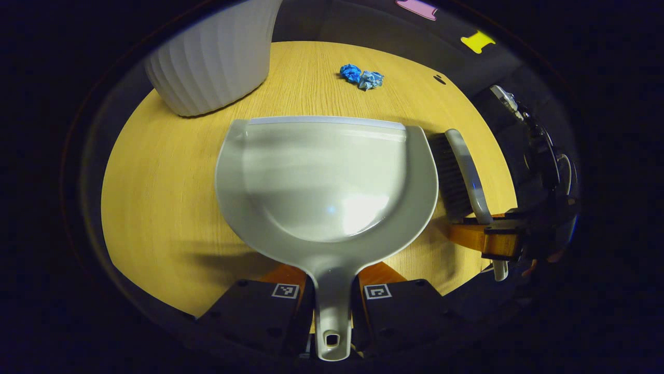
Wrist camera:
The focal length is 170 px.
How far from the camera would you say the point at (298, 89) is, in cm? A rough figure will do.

22

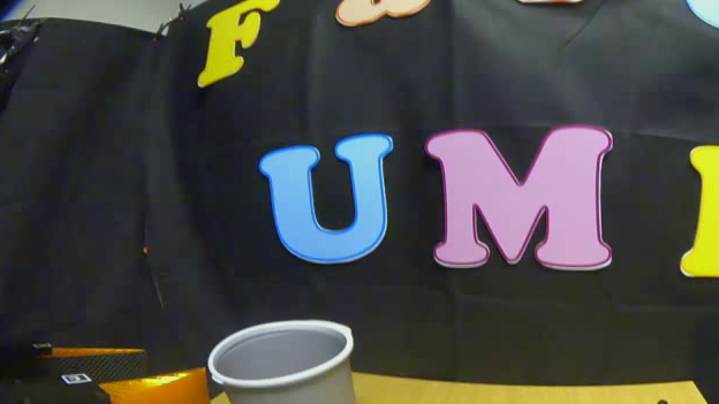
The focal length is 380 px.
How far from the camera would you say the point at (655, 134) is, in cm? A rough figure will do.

49

